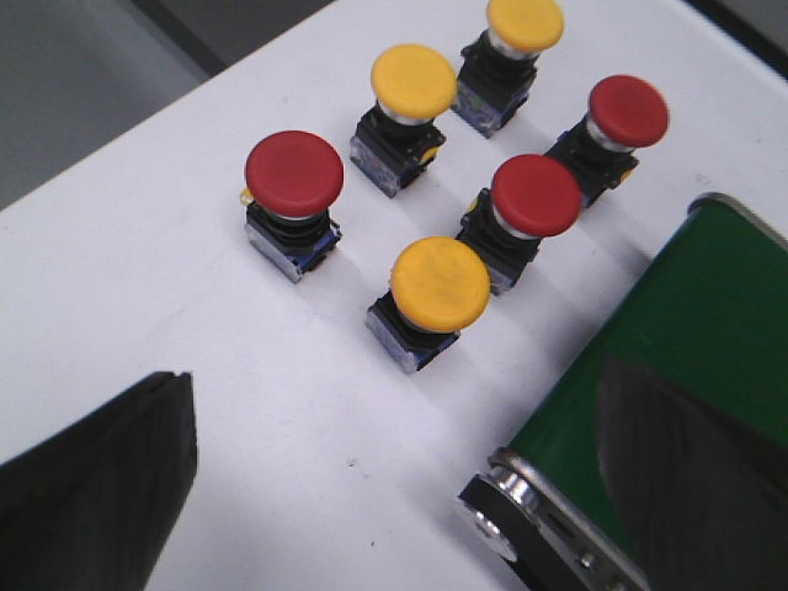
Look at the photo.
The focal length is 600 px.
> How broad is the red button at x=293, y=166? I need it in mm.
37
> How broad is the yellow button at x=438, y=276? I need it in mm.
38
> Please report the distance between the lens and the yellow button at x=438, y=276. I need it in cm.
22.8
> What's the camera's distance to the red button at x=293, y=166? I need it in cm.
23.5
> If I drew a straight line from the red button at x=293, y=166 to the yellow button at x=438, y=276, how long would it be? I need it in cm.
7.1
